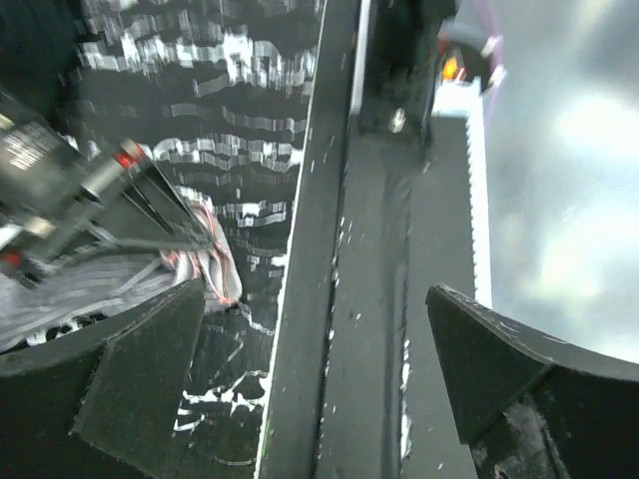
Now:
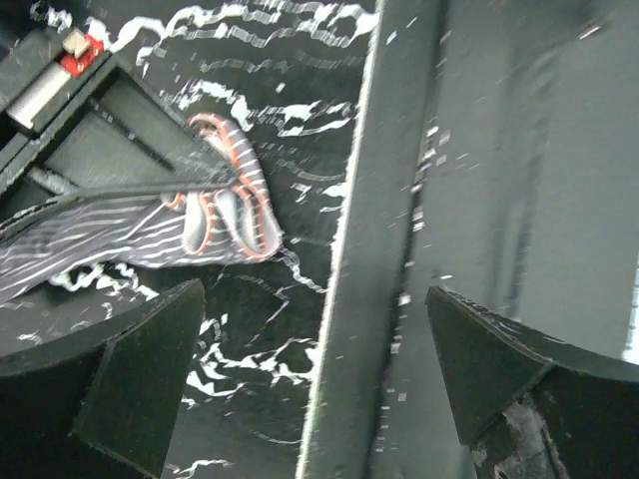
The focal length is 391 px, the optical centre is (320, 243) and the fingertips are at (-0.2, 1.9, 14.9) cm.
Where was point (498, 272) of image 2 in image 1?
[393, 310]
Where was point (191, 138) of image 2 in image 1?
[187, 213]
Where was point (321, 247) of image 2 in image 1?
[269, 301]
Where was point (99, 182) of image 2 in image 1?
[127, 236]
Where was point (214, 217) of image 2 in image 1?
[197, 268]
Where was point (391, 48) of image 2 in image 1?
[313, 173]
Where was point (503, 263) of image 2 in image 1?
[395, 304]
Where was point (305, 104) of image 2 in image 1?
[255, 202]
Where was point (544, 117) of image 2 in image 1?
[409, 212]
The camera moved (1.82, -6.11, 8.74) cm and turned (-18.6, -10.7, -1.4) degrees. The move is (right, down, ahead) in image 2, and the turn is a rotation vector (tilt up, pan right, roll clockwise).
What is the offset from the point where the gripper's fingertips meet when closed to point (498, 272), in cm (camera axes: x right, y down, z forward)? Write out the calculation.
Match in image 1: (393, 310)
Lens distortion: small
Corrected for the turn = (393, 310) rotated by (18.6, 10.7, 1.4) degrees = (472, 185)
Disparity in y = 185 - 272 = -87 px
Pixels from centre = 185 - 243 = -58 px
Depth = (focal length * move down - pixels from centre * move ahead) / disparity = (391 * (-6.11) - (-58) * 8.74) / (-87) = (-2389.01 - (-506.92)) / (-87) = -1882.09 / (-87) = 21.6 cm
Right of the camera = (x - centre x) * depth / focal length = (498 - 320) * 21.6 / 391 = 9.8 cm
Down from the camera = (y - centre y) * depth / focal length = (272 - 243) * 21.6 / 391 = 1.6 cm
From the fingertips = (right, down, depth) - fingertips = (9.8, 1.6, 21.6) - (-0.2, 1.9, 14.9) = (10.0, -0.3, 6.7) cm
Between the fingers? no
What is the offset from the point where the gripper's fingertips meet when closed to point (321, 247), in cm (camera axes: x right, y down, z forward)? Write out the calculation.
Match in image 1: (269, 301)
Lens distortion: small
Corrected for the turn = (269, 301) rotated by (18.6, 10.7, 1.4) degrees = (343, 172)
Disparity in y = 172 - 247 = -75 px
Pixels from centre = 172 - 243 = -71 px
Depth = (focal length * move down - pixels from centre * move ahead) / disparity = (391 * (-6.11) - (-71) * 8.74) / (-75) = (-2389.01 - (-620.54)) / (-75) = -1768.47 / (-75) = 23.6 cm
Right of the camera = (x - centre x) * depth / focal length = (321 - 320) * 23.6 / 391 = 0.1 cm
Down from the camera = (y - centre y) * depth / focal length = (247 - 243) * 23.6 / 391 = 0.2 cm
From the fingertips = (right, down, depth) - fingertips = (0.1, 0.2, 23.6) - (-0.2, 1.9, 14.9) = (0.3, -1.7, 8.7) cm
Between the fingers? no
